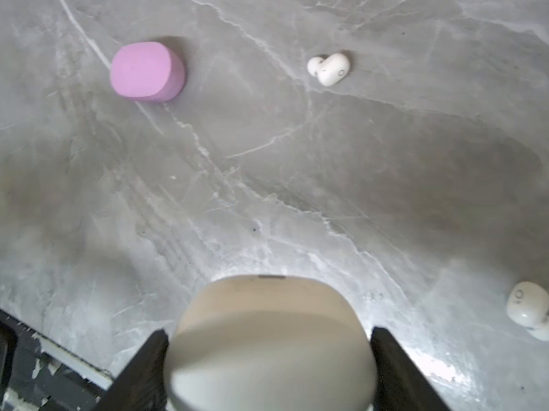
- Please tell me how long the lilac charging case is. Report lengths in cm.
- 6.1 cm.
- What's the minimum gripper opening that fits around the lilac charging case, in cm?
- 4.3 cm.
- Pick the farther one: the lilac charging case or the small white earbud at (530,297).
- The lilac charging case.
